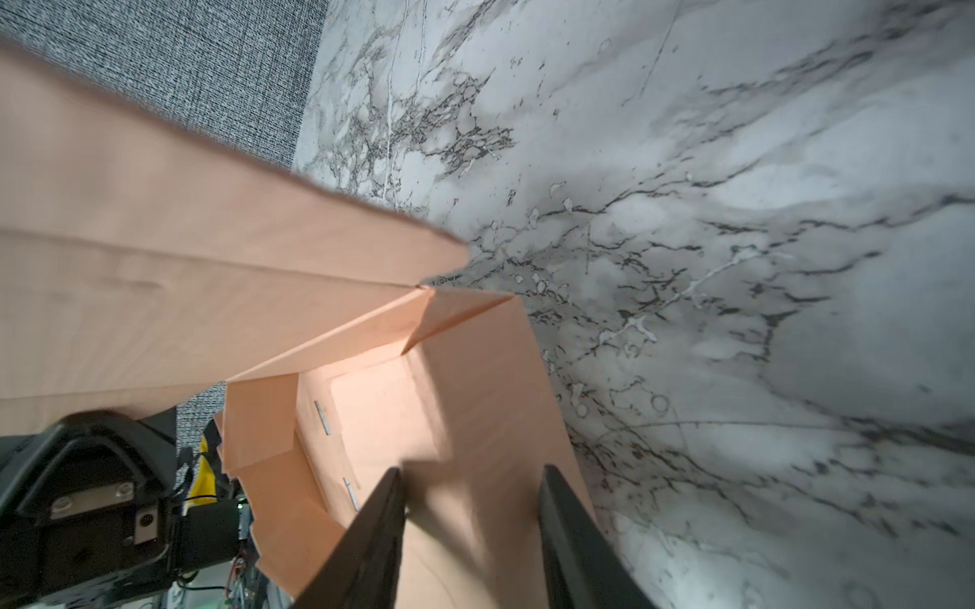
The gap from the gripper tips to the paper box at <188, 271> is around 8.2 cm.
